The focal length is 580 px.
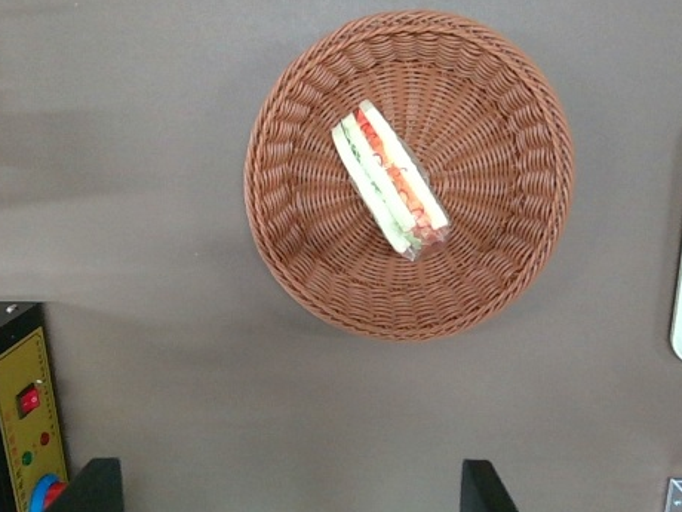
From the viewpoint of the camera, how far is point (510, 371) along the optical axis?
24.36 inches

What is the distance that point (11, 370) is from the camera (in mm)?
539

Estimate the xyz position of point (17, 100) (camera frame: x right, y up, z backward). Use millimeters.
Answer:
(-313, 150, -559)

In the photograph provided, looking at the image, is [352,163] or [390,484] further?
[390,484]

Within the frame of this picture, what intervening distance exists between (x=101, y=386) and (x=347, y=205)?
0.342 m

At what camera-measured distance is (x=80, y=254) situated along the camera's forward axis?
59.5 cm

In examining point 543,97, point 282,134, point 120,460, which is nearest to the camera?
point 543,97

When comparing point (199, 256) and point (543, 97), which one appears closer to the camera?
point (543, 97)

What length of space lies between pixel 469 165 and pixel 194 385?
372 millimetres

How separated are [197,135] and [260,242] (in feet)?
0.415

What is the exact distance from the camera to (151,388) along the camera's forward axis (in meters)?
0.631

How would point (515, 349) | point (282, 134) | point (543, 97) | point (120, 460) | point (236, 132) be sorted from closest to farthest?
point (543, 97) → point (282, 134) → point (236, 132) → point (515, 349) → point (120, 460)

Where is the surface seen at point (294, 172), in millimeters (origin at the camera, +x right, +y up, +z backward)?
(-45, 79, -557)

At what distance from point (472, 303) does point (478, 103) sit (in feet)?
0.617

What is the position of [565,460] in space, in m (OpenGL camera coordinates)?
(0.256, -0.234, -0.644)

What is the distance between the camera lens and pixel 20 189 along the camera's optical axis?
1.902 ft

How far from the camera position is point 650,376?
61.7 cm

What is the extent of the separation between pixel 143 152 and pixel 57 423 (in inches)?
12.42

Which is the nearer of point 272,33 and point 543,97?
point 543,97

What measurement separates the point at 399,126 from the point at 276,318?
0.765 feet

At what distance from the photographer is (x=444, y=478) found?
2.140 feet

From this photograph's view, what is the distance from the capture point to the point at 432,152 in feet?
1.778

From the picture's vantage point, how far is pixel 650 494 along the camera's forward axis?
653 millimetres
